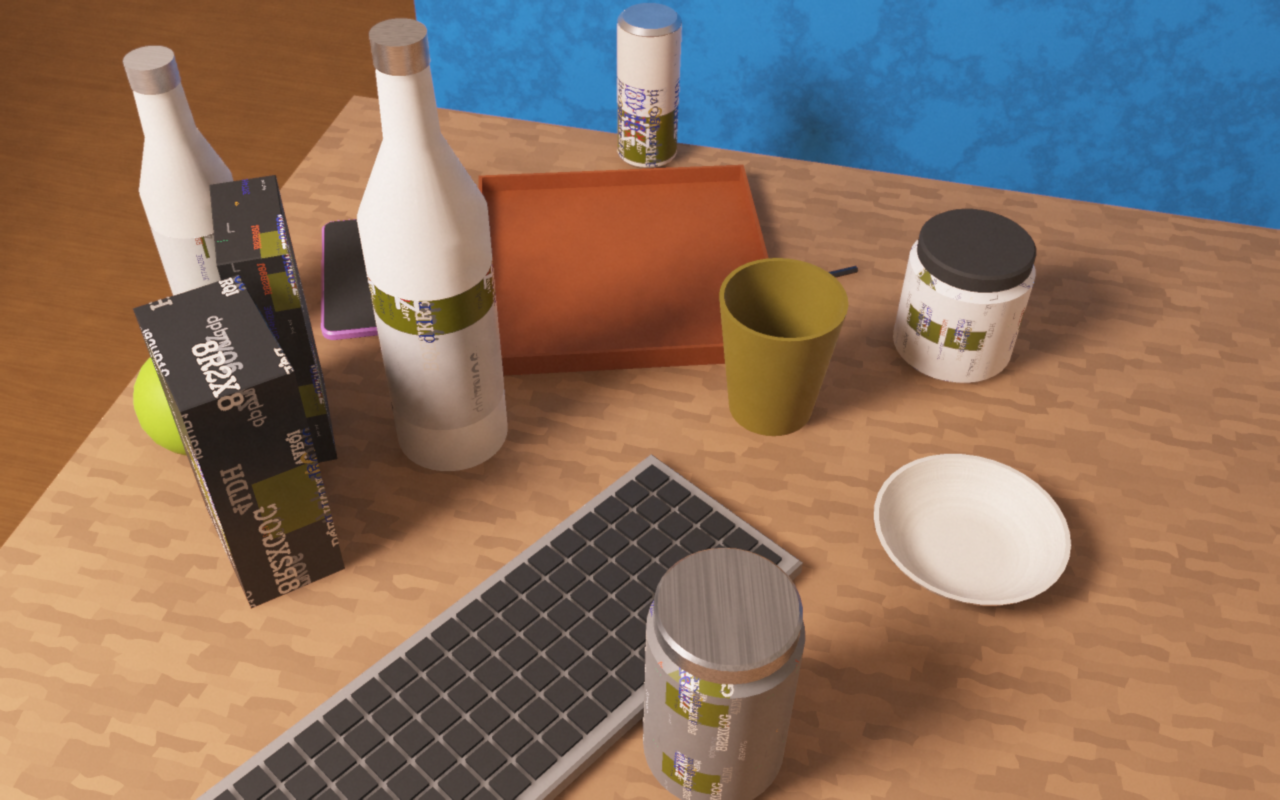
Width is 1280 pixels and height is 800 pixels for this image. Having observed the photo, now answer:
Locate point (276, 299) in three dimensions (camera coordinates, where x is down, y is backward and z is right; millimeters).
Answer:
(-60, -723, -216)

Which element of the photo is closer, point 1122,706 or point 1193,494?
point 1122,706

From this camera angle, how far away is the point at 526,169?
3.530ft

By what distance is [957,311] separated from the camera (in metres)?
0.838

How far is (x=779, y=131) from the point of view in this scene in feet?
4.246

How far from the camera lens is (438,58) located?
1.333 meters

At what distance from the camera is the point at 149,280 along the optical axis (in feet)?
7.648

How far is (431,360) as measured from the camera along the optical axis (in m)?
0.750

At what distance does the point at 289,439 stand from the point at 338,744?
0.168 m

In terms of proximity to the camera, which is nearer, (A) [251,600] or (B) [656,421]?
(A) [251,600]

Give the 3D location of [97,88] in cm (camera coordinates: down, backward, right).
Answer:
(-72.0, -282.0, -125.5)

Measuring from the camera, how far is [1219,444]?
2.787ft

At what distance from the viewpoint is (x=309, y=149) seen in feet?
8.706

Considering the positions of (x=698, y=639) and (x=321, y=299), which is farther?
(x=321, y=299)

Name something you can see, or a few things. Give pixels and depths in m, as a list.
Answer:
- cup [777, 365]: 0.789 m
- jar [721, 674]: 0.563 m

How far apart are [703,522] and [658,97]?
1.372 feet

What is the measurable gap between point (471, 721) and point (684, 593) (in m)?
0.165

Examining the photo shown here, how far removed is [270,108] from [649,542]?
2.305m
